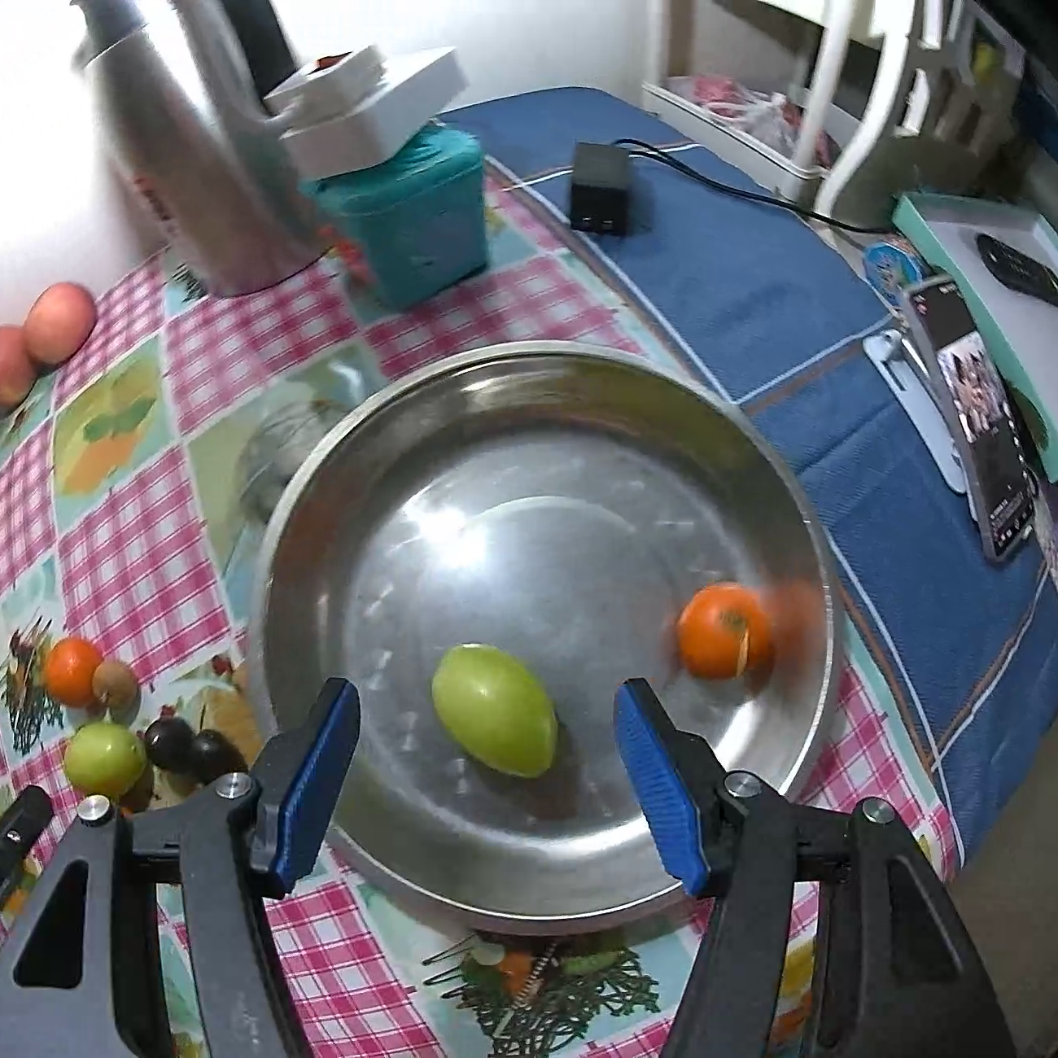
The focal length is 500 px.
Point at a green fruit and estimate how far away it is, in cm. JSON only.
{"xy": [494, 721], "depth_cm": 16.0}
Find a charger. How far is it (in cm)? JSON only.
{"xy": [600, 192], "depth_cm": 22.9}
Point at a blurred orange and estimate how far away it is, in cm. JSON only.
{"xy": [723, 631], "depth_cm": 16.5}
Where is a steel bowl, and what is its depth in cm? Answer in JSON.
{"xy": [404, 863], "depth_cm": 15.9}
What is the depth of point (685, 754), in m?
0.081
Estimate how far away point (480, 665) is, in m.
0.170
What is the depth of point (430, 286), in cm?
24.6
